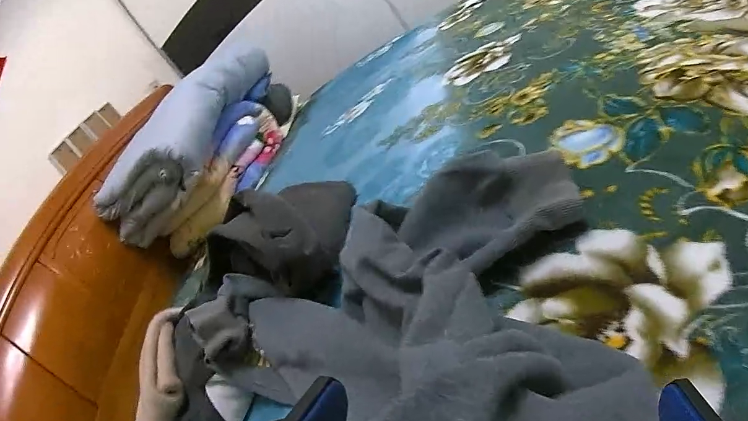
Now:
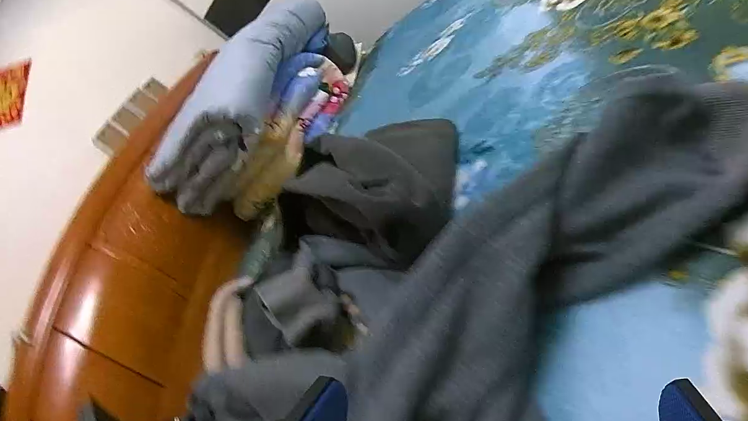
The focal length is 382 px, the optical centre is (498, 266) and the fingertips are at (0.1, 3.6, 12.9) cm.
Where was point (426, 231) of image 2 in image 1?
[314, 272]
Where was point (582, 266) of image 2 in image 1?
[406, 300]
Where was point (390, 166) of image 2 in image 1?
[292, 220]
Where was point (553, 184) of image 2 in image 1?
[390, 238]
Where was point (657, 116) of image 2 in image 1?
[471, 185]
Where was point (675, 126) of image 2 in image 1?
[485, 192]
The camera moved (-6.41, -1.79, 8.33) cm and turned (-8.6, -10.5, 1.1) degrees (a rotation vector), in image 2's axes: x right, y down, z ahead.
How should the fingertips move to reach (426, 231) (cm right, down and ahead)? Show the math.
Match in image 1: (314, 272)
Lens distortion: too large to triangulate
Depth ≈ 30.5 cm
Right of the camera = (x − centre x) × depth ÷ focal length = (426 − 498) × 30.5 ÷ 382 = -5.7 cm
Down from the camera = (y − centre y) × depth ÷ focal length = (231 − 266) × 30.5 ÷ 382 = -2.8 cm
Offset = (right, down, depth) − fingertips = (-5.7, -2.8, 30.5) − (0.1, 3.6, 12.9) = (-5.8, -6.4, 17.6) cm
Between the fingers? no
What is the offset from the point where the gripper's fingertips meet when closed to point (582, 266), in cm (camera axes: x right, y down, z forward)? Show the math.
Match in image 1: (406, 300)
Lens distortion: small
Corrected for the turn = (406, 300) rotated by (8.6, 10.5, -1.1) degrees = (478, 243)
Disparity in x = 478 − 582 = -104 px
Pixels from centre = 478 − 498 = -20 px
Depth = (focal length × move right − pixels from centre × move ahead) ÷ disparity = (382 × (-6.41) − (-20) × 8.33) ÷ (-104) = (-2448.62 − (-166.6)) ÷ (-104) = -2282.02 ÷ (-104) = 21.9 cm
Right of the camera ≈ 5.0 cm
Down from the camera ≈ 0.0 cm
Offset = (right, down, depth) − fingertips = (5.0, 0.0, 21.9) − (0.1, 3.6, 12.9) = (4.9, -3.6, 9.0) cm
Between the fingers? no
